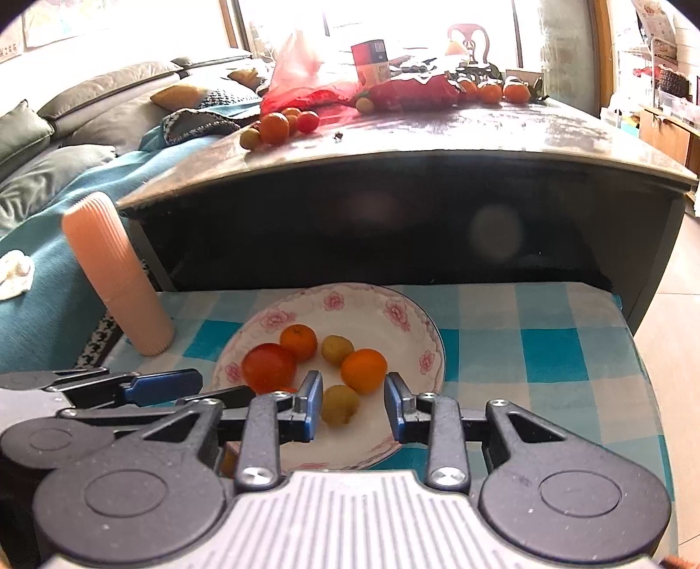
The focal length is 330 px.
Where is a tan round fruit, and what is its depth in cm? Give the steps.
Position in the image: (336, 348)
Edge pixels: (325, 360), (345, 337)
Apparent span = sqrt((345 - 325)^2 + (360 - 337)^2) = 30 px
Physical span: about 2.4 cm
Distance = focal length * physical span / apparent span = 330 * 2.4 / 30 = 26.4 cm
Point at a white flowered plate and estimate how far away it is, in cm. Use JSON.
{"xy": [375, 317], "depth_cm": 29.0}
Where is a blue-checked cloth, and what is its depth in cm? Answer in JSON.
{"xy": [552, 348], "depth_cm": 23.9}
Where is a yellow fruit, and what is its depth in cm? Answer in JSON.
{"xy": [251, 139], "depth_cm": 32.8}
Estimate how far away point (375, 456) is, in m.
0.183
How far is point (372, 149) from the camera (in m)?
0.239
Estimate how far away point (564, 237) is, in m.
0.252
